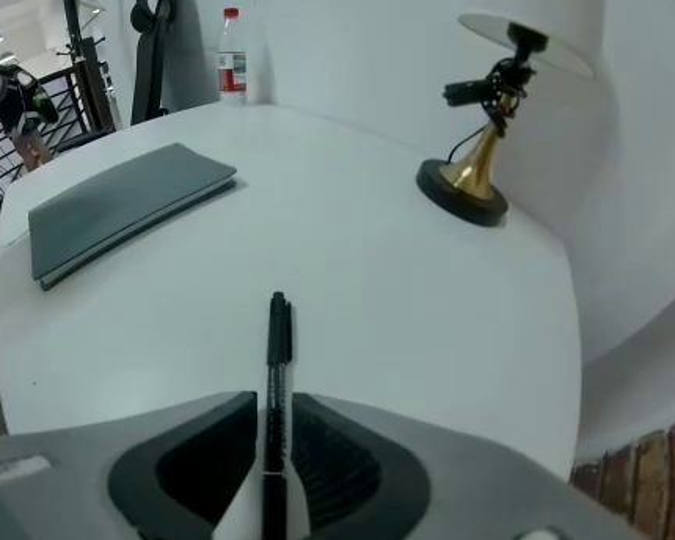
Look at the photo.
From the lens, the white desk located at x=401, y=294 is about 19 centimetres away.
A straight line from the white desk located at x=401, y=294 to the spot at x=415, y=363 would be 5 centimetres long.
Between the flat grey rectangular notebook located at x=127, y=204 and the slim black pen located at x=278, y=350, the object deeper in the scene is the flat grey rectangular notebook.
